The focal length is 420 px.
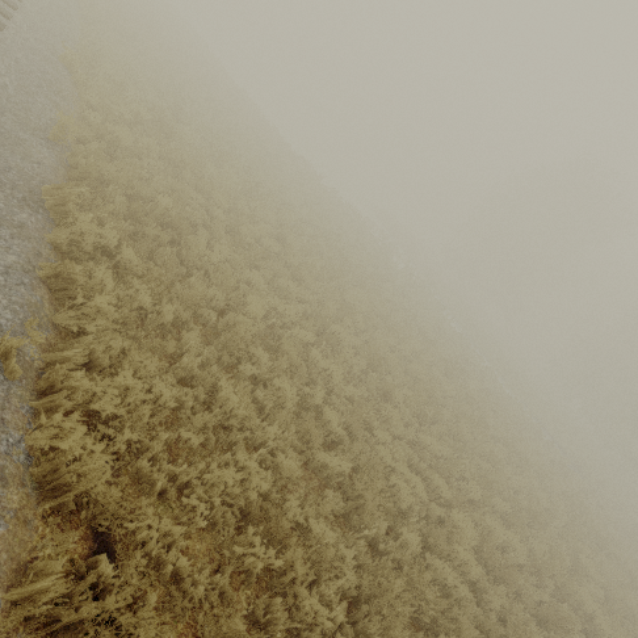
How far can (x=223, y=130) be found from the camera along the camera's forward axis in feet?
65.8

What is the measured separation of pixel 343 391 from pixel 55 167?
23.2 feet

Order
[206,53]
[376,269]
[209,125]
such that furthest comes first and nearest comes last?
1. [206,53]
2. [376,269]
3. [209,125]

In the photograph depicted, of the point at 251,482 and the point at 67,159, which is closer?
the point at 251,482

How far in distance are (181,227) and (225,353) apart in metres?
3.29

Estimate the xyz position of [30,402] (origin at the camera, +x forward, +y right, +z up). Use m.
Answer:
(3.94, -2.89, -0.83)

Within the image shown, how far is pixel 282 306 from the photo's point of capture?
984 centimetres

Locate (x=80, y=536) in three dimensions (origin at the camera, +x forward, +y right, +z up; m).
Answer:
(3.84, -2.32, -2.11)

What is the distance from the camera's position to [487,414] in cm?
1888

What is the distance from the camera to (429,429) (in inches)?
453

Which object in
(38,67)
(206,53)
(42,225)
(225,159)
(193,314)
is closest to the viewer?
(42,225)

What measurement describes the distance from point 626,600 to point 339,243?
639 inches

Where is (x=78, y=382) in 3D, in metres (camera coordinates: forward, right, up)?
(4.33, -2.63, -0.69)

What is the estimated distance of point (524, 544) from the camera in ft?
37.0

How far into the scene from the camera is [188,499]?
4605 mm

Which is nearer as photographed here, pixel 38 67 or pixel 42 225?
pixel 42 225

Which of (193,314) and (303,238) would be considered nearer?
(193,314)

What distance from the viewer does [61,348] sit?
4809 mm

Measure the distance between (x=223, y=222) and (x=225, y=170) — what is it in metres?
3.96

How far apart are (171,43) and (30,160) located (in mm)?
24928

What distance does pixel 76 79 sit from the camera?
406 inches
